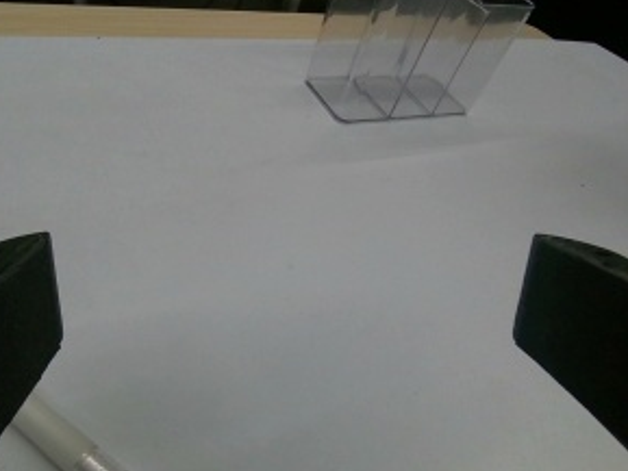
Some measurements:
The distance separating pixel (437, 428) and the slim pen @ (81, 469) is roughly fourteen centimetres.
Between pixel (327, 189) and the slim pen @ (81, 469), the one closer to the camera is the slim pen @ (81, 469).
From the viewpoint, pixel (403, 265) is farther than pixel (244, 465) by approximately nine centimetres.
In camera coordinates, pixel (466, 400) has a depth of twenty-one centimetres.
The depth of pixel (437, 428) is twenty centimetres.
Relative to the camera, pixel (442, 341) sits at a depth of twenty-three centimetres.
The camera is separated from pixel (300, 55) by thirty-nine centimetres.
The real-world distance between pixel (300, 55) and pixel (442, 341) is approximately twenty-seven centimetres.
